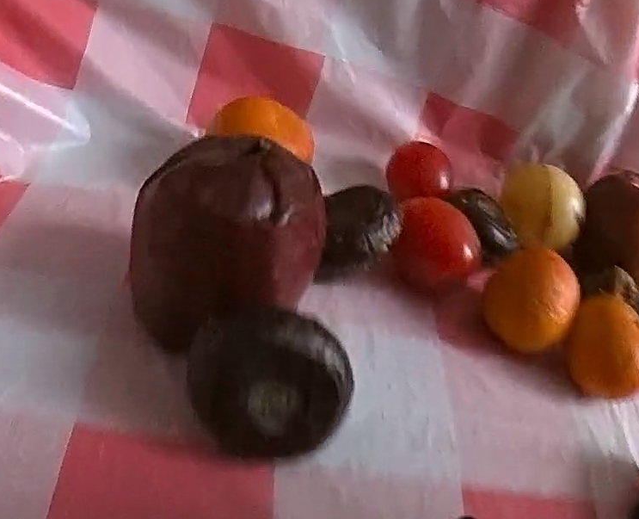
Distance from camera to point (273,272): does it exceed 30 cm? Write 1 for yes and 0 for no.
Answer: 0
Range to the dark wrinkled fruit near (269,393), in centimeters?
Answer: The dark wrinkled fruit near (269,393) appears at a camera distance of 12 cm.
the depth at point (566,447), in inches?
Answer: Along the camera's viewing axis, point (566,447) is 7 in out.
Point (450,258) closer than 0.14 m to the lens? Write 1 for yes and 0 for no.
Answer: 0
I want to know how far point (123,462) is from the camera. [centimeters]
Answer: The z-distance from the camera to point (123,462) is 12 cm.
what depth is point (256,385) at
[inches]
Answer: From the lens, point (256,385) is about 5 in away.
